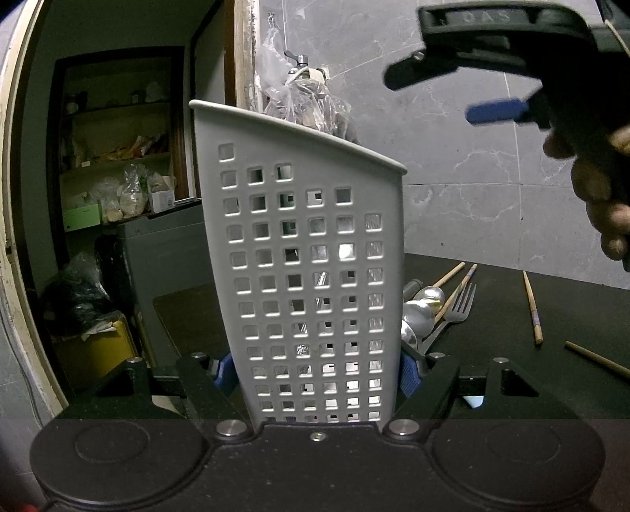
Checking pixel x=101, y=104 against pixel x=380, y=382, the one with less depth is pixel x=380, y=382.
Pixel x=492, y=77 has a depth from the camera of 36.0 centimeters.
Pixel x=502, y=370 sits 7.5 centimeters from the camera.
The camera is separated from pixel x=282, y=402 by 10.9 centimeters.
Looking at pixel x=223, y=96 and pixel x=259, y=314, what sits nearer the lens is pixel x=259, y=314.
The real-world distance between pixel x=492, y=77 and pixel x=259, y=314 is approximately 53.7 centimeters.
